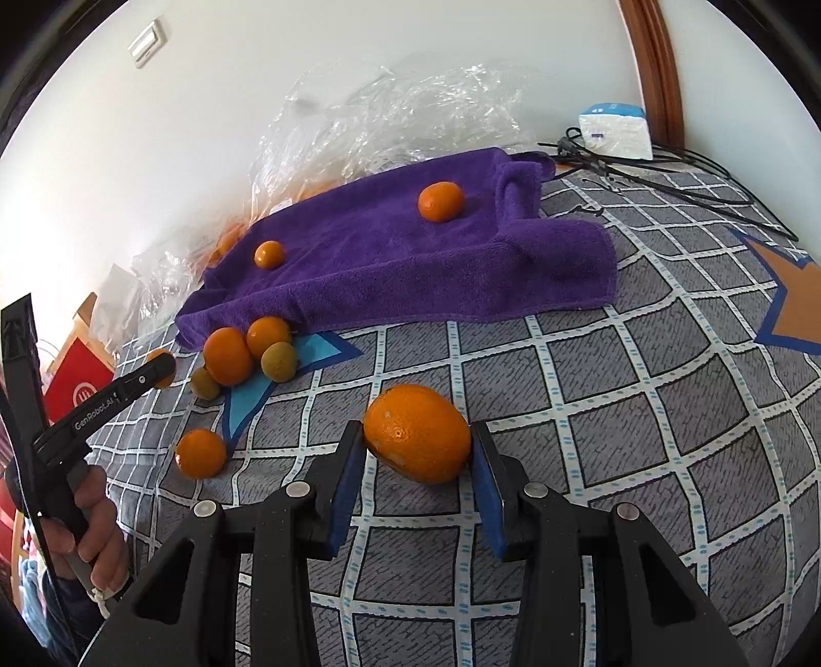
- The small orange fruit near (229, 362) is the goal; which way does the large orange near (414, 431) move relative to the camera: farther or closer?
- Farther
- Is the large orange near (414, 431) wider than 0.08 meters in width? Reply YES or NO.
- NO
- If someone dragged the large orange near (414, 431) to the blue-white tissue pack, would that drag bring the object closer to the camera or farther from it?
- Farther
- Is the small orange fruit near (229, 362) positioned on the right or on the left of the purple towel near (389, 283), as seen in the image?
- Left
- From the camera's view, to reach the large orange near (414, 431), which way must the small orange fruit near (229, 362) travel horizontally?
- Right
